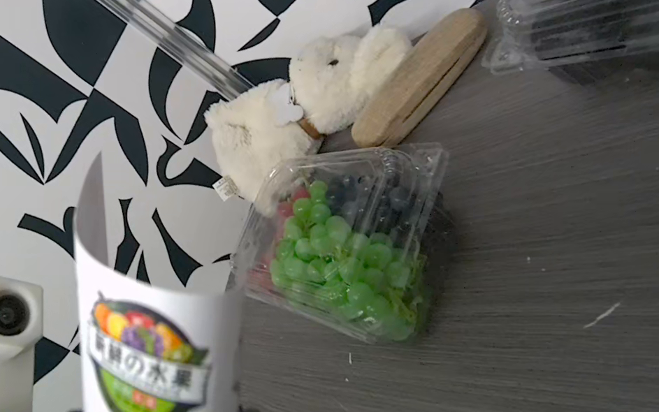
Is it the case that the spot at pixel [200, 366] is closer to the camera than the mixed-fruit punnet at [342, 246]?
Yes.
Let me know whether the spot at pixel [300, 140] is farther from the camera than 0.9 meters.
No.
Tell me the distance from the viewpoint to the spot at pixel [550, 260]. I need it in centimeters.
Approximately 38.7 centimeters.
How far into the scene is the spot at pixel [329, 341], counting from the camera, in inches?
Approximately 19.0 inches.
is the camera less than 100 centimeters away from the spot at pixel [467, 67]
Yes.
